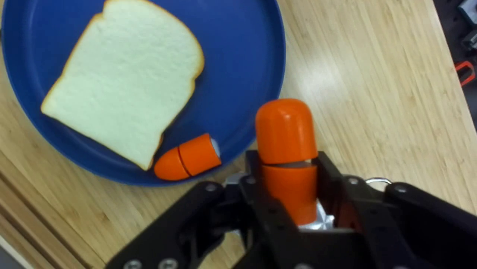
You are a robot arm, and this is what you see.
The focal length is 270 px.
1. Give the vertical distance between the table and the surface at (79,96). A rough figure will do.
It's 2 cm up.
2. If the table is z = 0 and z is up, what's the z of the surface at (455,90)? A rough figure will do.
Its height is 0 cm.
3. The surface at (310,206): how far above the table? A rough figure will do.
Its height is 14 cm.
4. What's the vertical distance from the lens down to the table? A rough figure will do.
The camera is at 27 cm.
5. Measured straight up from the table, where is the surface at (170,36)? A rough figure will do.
It's 2 cm up.
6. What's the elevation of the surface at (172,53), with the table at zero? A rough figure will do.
It's 2 cm up.
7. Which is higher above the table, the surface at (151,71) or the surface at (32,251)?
It's the surface at (32,251).
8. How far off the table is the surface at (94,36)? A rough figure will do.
It's 2 cm up.
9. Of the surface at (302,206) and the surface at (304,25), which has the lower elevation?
The surface at (304,25) is lower.
